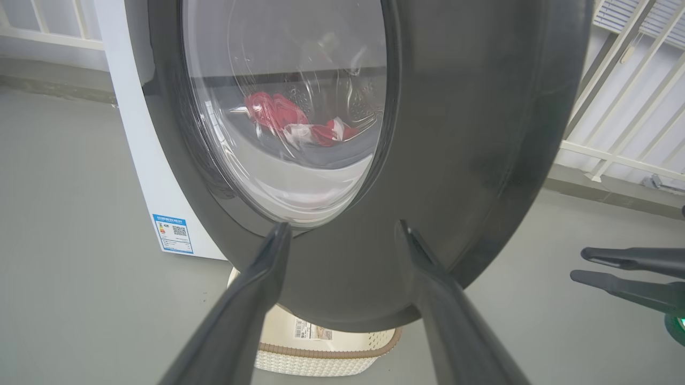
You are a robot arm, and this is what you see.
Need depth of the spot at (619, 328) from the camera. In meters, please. 0.649 meters
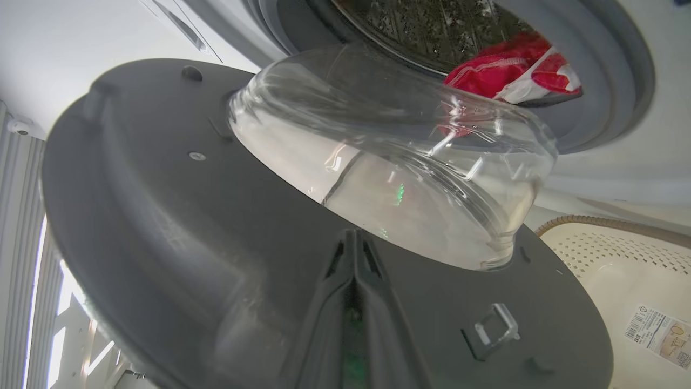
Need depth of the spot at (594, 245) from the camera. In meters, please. 0.374 meters
